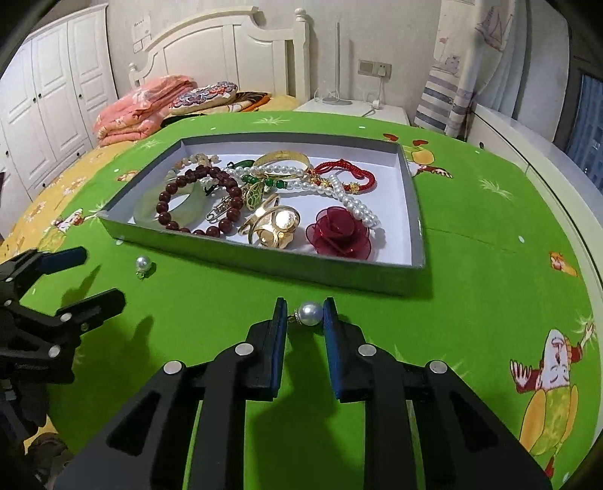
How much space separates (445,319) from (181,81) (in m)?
1.72

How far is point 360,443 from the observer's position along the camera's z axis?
8.4 centimetres

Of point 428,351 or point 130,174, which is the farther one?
point 130,174

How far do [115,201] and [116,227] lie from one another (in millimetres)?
49

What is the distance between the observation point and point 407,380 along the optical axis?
64 millimetres

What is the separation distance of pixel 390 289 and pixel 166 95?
157.3cm

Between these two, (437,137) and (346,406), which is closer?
(346,406)

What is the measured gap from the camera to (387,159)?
0.24m

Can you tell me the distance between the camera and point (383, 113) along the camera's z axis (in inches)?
35.26

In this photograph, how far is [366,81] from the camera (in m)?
0.97

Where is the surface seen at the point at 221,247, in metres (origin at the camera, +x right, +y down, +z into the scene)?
(-0.052, -0.001, 0.142)

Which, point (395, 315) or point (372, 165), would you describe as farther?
point (372, 165)

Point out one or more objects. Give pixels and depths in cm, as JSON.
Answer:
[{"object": "shallow grey jewellery box", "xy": [415, 211], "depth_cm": 15.0}]

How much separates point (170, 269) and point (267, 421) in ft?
0.43

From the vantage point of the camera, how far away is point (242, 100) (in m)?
0.98

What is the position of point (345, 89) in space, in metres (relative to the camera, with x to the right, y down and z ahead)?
(0.233, -0.876, 1.041)

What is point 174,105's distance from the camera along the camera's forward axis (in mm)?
857

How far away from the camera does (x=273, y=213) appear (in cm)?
17.1
